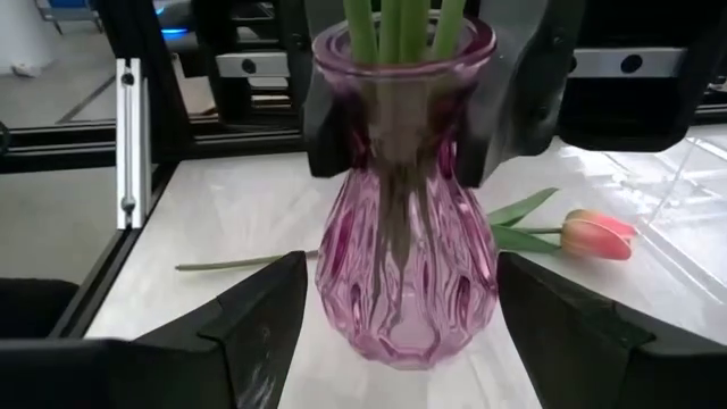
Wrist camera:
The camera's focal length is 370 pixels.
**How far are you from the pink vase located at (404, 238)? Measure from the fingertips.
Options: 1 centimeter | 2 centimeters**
2 centimeters

